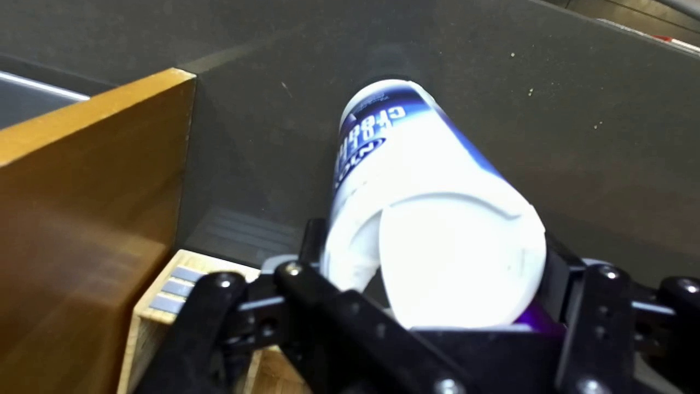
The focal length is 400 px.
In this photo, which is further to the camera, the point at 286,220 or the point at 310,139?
the point at 286,220

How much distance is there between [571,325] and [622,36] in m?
0.269

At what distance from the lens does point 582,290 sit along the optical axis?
0.353 ft

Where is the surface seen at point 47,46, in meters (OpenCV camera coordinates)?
(-0.234, -0.117, 0.310)

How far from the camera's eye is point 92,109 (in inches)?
8.02

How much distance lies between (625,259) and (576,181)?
94 millimetres

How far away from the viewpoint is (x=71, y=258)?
209 millimetres

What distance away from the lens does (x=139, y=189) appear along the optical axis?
0.266m

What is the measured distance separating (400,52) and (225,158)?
16.5 centimetres

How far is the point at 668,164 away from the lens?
312mm

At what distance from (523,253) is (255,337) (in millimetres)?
90

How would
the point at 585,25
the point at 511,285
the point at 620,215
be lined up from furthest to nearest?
the point at 620,215 > the point at 585,25 > the point at 511,285

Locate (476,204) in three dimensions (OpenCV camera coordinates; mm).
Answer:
(40, 2, 130)

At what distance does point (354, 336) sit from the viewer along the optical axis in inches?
3.34

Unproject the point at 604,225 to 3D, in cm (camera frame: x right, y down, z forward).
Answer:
(21.4, 2.4, 34.0)

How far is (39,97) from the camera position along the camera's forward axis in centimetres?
29.3

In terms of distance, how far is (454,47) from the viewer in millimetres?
287

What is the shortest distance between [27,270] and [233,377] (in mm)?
135

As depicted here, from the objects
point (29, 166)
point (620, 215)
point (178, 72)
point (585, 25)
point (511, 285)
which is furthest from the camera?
point (620, 215)

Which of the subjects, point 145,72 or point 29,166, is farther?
point 145,72

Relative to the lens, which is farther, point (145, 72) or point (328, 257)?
point (145, 72)

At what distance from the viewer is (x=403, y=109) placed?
0.204 metres

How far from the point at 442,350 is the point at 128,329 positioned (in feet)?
1.031
